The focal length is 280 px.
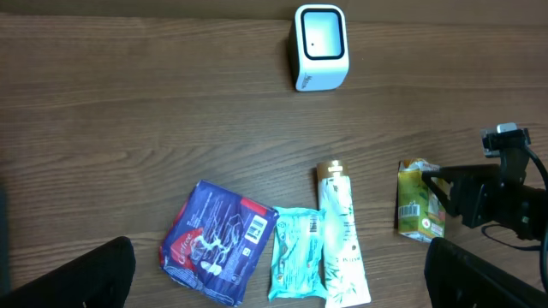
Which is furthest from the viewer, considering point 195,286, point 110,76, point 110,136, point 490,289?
point 110,76

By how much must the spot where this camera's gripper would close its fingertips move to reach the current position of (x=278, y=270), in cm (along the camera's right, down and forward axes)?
(0.6, 12.9, 29.6)

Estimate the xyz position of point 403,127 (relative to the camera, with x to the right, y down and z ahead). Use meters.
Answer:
(0.243, -0.053, 0.525)

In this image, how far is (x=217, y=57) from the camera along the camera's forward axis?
0.50 m

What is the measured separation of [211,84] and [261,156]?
155 mm

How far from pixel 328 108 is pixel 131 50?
35.7 cm

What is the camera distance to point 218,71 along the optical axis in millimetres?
490

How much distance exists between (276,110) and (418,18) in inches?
15.68

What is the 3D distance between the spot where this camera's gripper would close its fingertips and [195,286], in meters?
0.29

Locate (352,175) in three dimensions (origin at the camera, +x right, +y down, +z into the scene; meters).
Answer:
(0.131, 0.035, 0.475)

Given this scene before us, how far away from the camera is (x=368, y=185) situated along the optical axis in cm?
47.5

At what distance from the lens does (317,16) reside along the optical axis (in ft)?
1.49

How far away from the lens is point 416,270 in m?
0.09

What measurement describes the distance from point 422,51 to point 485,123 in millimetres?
198

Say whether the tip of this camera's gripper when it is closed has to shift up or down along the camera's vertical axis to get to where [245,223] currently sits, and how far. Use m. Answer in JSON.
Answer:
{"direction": "down", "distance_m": 0.055}

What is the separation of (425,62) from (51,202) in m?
0.71

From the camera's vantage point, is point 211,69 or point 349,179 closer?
point 349,179

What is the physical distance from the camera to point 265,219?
0.37 m

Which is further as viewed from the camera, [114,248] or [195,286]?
[195,286]

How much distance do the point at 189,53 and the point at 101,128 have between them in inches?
7.59

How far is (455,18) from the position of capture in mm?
616

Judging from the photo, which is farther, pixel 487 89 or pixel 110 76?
pixel 487 89

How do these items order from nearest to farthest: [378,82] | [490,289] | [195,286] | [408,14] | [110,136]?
1. [490,289]
2. [195,286]
3. [110,136]
4. [378,82]
5. [408,14]

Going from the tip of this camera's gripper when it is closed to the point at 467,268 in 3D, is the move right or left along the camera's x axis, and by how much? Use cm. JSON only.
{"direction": "right", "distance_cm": 5.1}

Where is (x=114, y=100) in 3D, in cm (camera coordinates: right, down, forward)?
(-25.7, -8.7, 44.0)

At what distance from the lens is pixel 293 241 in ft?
1.31

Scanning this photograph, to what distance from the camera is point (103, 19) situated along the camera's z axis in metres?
0.48
